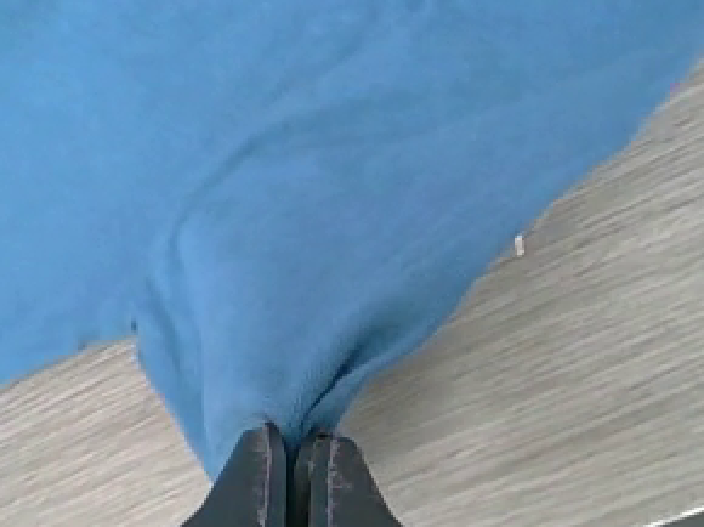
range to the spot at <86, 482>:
34.2 cm
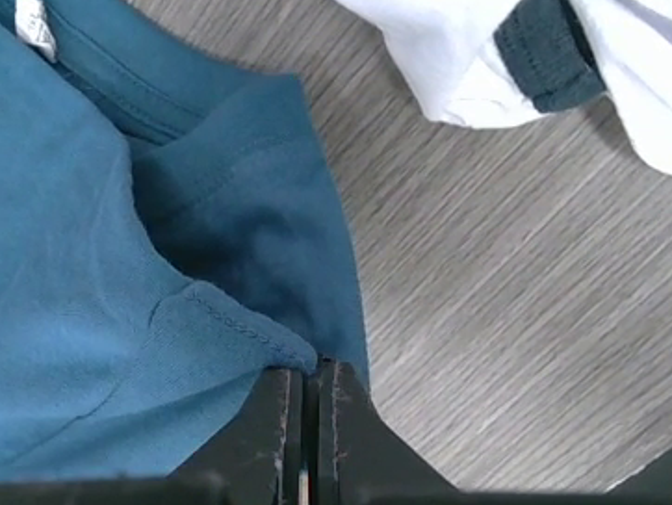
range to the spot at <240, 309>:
16.3 cm
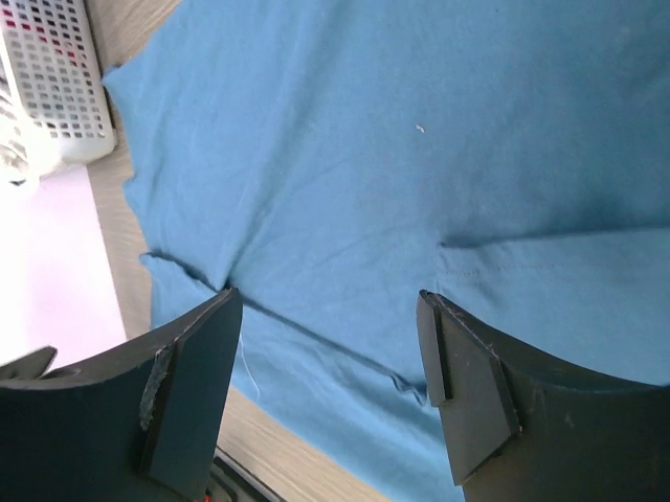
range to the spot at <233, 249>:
36.4 cm
